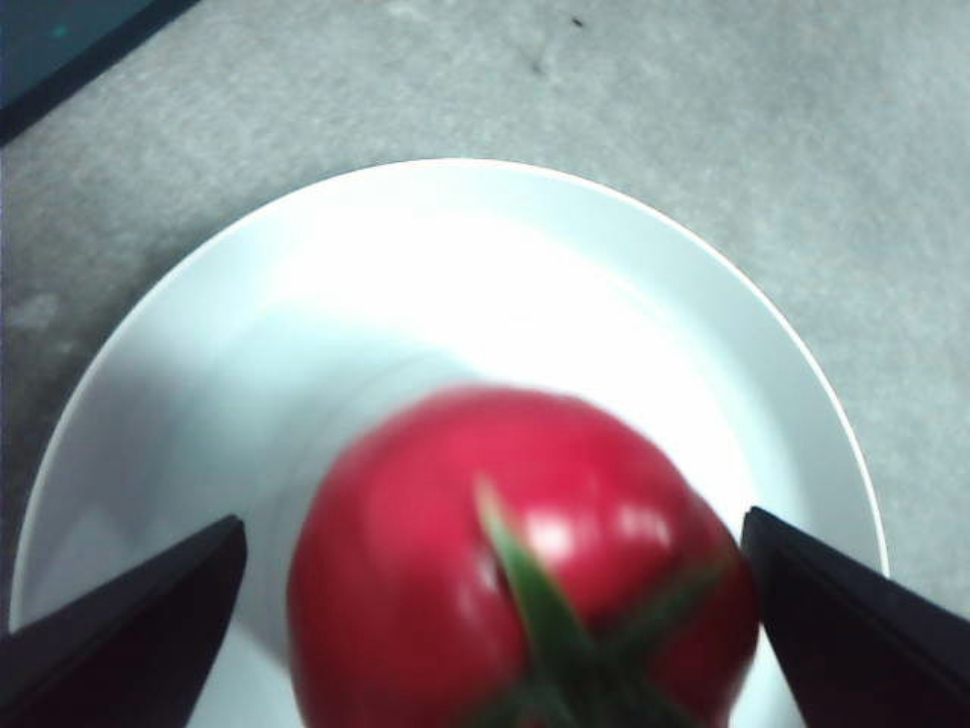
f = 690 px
The tomato near (499, 605) is located 3.3 cm from the end effector's fingertips.
